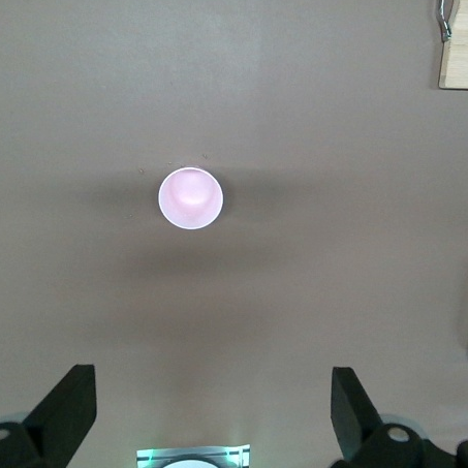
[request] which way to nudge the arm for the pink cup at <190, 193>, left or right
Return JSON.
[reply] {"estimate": "left"}
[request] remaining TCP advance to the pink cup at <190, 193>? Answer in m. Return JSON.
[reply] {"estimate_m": 0.395}
